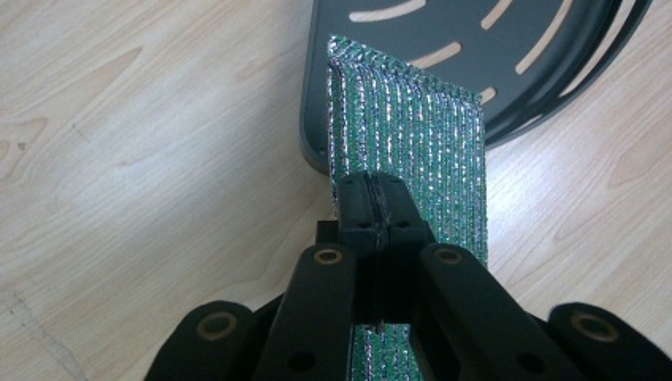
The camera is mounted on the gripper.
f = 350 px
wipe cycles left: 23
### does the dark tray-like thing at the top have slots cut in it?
Yes, it has several elongated slots.

### What's the camera depth reading for the spot at 476,48 (centimetres)? No need to be exact.
About 24 centimeters

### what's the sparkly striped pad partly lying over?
the dark slotted tray

### Is the point at 435,281 nearer the camera than the point at 62,326, or is it the reverse?
The point at 435,281

### I want to know how far the point at 26,291 is from the camera. Use centimetres. No need to be exact.
About 21 centimeters

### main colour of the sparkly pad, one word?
Green

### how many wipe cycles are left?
23 cycles

